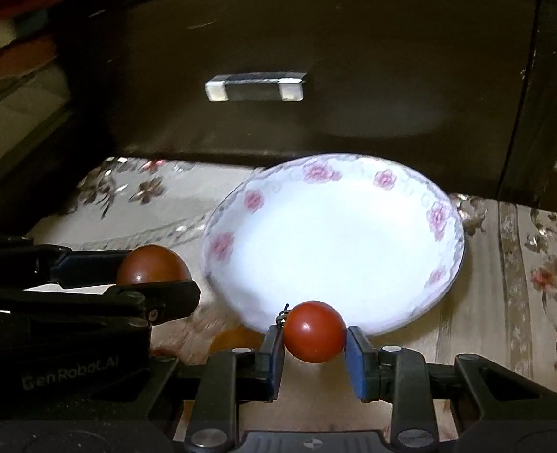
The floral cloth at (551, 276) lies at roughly 20cm from the camera.
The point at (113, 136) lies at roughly 40cm from the camera.
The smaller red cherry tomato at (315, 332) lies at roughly 13cm from the camera.
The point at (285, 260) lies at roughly 25cm from the camera.
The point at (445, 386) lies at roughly 8cm from the camera.
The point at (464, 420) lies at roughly 6cm from the camera.
